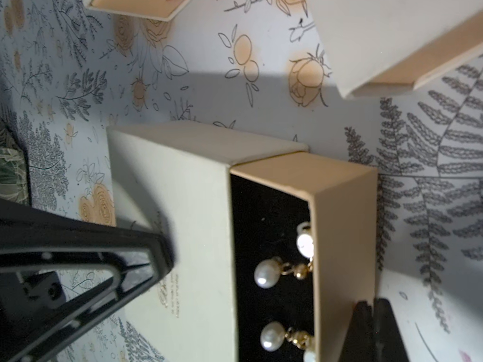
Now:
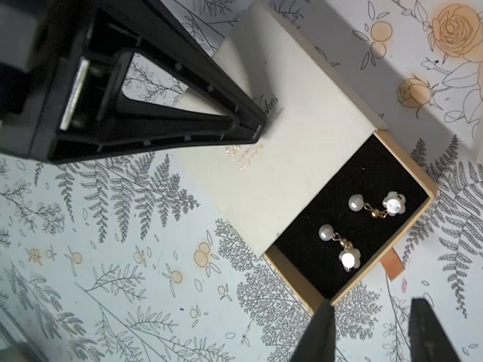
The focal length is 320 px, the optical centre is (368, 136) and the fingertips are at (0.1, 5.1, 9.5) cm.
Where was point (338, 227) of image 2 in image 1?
[286, 318]
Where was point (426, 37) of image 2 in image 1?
[277, 8]
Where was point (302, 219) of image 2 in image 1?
[248, 336]
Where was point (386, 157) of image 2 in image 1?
[260, 189]
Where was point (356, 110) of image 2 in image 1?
[207, 161]
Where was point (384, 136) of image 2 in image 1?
[259, 165]
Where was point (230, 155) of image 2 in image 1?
[164, 304]
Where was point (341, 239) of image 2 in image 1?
[294, 334]
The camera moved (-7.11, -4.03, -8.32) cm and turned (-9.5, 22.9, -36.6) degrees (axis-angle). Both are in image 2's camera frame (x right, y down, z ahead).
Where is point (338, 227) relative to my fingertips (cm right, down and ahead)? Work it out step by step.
Match in image 1: (286, 318)
Lens distortion: small
Without the rotation = (286, 318) rotated by (9.5, -22.9, 36.6) degrees = (39, 151)
Disparity in x = 39 − 338 = -299 px
Pixels from centre = 39 − 368 = -329 px
Depth = (focal length × move right − pixels from centre × move ahead) ÷ disparity = (320 × (-7.11) − (-329) × (-8.32)) ÷ (-299) = (-2275.2 − 2737.28) ÷ (-299) = -5012.48 ÷ (-299) = 16.8 cm
Right of the camera ≈ -1.6 cm
Down from the camera ≈ 4.5 cm
From the fingertips = (right, down, depth) − fingertips = (-1.6, 4.5, 16.8) − (0.1, 5.1, 9.5) = (-1.7, -0.6, 7.3) cm
If I closed now, would that point be between the fingertips? no
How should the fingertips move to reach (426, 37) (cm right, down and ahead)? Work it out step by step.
Match in image 1: (277, 8)
Lens distortion: small
Without the rotation = (277, 8) rotated by (9.5, -22.9, 36.6) degrees = (256, -168)
Disparity in y = -168 − 37 = -205 px
Pixels from centre = -168 − 136 = -304 px
Depth = (focal length × move down − pixels from centre × move ahead) ÷ disparity = (320 × (-4.03) − (-304) × (-8.32)) ÷ (-205) = (-1289.6 − 2529.28) ÷ (-205) = -3818.88 ÷ (-205) = 18.6 cm
Right of the camera ≈ 3.3 cm
Down from the camera ≈ -5.3 cm
From the fingertips = (right, down, depth) − fingertips = (3.3, -5.3, 18.6) − (0.1, 5.1, 9.5) = (3.2, -10.4, 9.1) cm
If I closed now, would that point be between the fingertips? no
